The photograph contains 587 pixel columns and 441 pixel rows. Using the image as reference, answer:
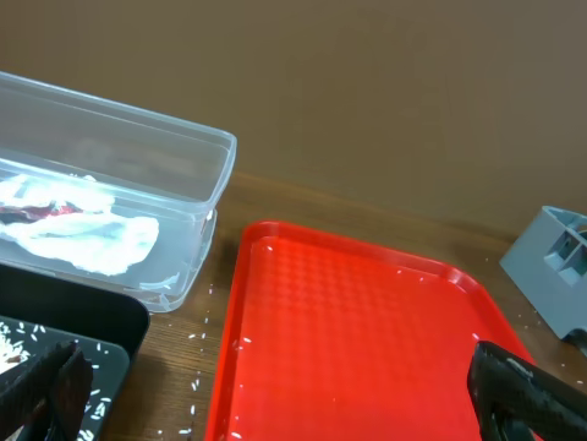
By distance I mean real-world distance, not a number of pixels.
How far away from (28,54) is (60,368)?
1.986ft

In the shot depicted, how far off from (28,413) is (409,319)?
387 millimetres

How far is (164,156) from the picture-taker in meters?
0.439

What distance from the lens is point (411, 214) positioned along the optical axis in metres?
0.660

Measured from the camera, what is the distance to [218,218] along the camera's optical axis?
1.571ft

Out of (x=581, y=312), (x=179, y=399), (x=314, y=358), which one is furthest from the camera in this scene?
(x=581, y=312)

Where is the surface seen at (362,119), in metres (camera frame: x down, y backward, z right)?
(-0.148, -0.587, 0.101)

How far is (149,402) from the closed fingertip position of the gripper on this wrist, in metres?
0.205

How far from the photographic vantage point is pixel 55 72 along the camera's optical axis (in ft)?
1.778

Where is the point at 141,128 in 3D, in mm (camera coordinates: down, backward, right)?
(-100, -424, -165)

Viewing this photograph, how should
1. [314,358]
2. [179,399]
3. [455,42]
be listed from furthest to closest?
[455,42] > [314,358] > [179,399]

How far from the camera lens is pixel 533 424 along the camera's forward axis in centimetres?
7.4

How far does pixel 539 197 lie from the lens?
25.81 inches

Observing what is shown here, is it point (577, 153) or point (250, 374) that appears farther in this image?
point (577, 153)

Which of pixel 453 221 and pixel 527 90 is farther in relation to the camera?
pixel 453 221

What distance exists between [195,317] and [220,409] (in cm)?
8.9

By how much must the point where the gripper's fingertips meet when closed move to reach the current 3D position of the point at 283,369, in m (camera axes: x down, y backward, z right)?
(0.083, -0.217, -0.004)

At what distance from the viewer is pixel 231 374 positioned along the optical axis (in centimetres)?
29.2

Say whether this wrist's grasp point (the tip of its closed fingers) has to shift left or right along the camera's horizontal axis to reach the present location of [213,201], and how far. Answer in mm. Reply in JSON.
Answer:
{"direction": "left", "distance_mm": 57}

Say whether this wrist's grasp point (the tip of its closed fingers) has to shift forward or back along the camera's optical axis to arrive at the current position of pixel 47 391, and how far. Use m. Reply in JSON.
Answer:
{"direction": "back", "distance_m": 0.017}

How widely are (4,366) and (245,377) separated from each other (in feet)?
0.519

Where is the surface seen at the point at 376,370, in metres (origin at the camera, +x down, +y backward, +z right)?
(0.127, -0.338, 0.070)

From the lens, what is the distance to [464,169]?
629mm

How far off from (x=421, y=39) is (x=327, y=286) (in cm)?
35.7

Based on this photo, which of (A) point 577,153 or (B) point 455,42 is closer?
(B) point 455,42

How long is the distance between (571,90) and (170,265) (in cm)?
59.2

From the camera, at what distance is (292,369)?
0.315 m
